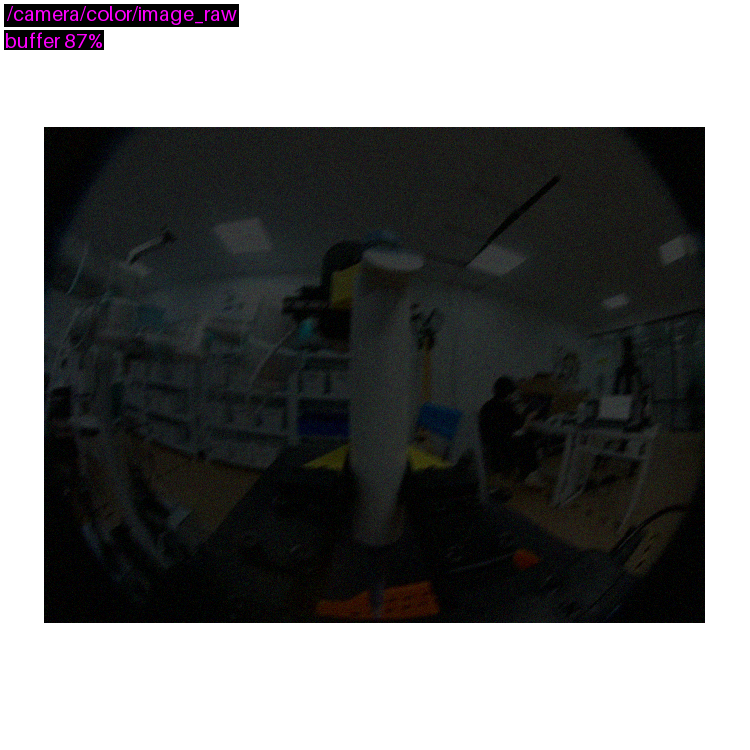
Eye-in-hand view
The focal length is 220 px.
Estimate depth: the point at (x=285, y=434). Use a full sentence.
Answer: In camera coordinates, the point at (x=285, y=434) has a depth of 2.07 m.
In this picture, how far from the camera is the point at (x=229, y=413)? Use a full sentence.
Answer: From the lens, the point at (x=229, y=413) is about 2.07 m away.
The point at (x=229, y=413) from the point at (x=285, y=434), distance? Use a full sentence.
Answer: The segment joining the point at (x=229, y=413) and the point at (x=285, y=434) has a length of 0.78 m.
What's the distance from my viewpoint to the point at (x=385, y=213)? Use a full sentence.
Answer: The estimated depth of the point at (x=385, y=213) from the camera is 1.68 m.
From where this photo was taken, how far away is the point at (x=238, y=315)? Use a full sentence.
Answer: The point at (x=238, y=315) appears at a camera distance of 2.55 m.
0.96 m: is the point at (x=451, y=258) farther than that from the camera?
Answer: yes
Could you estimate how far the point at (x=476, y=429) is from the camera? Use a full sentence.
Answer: From where the picture was taken, the point at (x=476, y=429) is about 0.41 m away.
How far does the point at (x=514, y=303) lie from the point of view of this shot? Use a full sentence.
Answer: The camera is separated from the point at (x=514, y=303) by 3.24 m.
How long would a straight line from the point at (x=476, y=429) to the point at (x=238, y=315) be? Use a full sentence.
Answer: The distance separating the point at (x=476, y=429) and the point at (x=238, y=315) is roughly 3.17 m.
